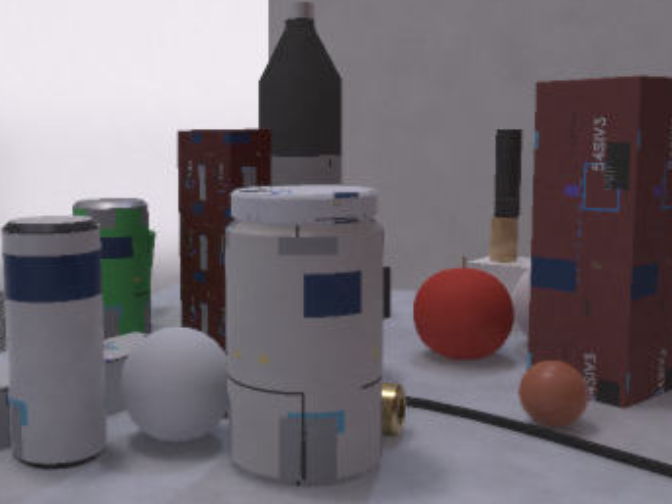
(1) How much farther from the camera is the box seen at column 610, row 232 than the ball seen at column 175, row 385? Roughly is fine.
Solution: about 11 cm
(2) what depth is the cylinder seen at column 508, row 163 at
Roughly is fine.
Solution: about 81 cm
(3) What depth would a depth sensor at the camera report for the jar seen at column 304, row 332? Roughly is fine.
Solution: about 43 cm
(4) Is the spot at column 116, row 406 more remote from the camera than the spot at column 269, row 424? Answer yes or no.
Solution: yes
(5) Say whether the spot at column 198, row 189 is located less than 30 cm from the camera that shot this. Answer yes or no.
Solution: no
(6) How far are the box seen at column 610, row 232 and the cylinder seen at column 508, row 163 from each other? Roughly is fine.
Solution: about 24 cm
(7) i need the depth for the spot at column 637, row 369
Roughly is fine.
Solution: about 59 cm
